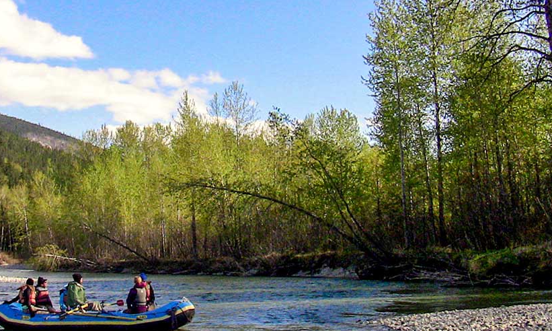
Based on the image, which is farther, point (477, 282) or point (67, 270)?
point (67, 270)

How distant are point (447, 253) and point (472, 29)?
10748mm

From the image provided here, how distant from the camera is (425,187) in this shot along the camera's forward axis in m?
32.4

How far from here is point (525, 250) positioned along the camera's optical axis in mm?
24054

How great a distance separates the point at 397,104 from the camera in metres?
31.9

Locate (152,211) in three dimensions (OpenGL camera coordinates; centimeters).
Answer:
(-997, -371, -5074)

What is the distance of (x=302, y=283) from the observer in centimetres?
2978

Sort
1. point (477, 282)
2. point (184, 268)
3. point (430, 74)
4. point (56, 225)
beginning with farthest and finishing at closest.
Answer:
point (56, 225), point (184, 268), point (430, 74), point (477, 282)

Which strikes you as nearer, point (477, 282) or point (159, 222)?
point (477, 282)

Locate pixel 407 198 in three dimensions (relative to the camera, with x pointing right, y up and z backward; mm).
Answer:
(6980, -1737, -33959)

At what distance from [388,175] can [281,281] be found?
802cm

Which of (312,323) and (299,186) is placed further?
(299,186)

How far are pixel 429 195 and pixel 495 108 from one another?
6.08m

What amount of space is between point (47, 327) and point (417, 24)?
2291 cm

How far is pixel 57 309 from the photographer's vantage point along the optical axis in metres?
20.7

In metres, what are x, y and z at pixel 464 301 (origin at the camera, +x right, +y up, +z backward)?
(5.82, -4.19, -19.80)

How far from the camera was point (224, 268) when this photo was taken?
3996 cm

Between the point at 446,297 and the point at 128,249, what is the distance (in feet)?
105

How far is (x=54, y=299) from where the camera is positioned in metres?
25.7

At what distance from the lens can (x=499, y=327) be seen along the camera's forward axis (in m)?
13.7

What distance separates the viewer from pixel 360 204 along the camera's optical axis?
3370cm

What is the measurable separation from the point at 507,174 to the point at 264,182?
15.9 metres

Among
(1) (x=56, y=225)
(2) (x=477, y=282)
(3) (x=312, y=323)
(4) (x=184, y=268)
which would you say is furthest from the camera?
(1) (x=56, y=225)
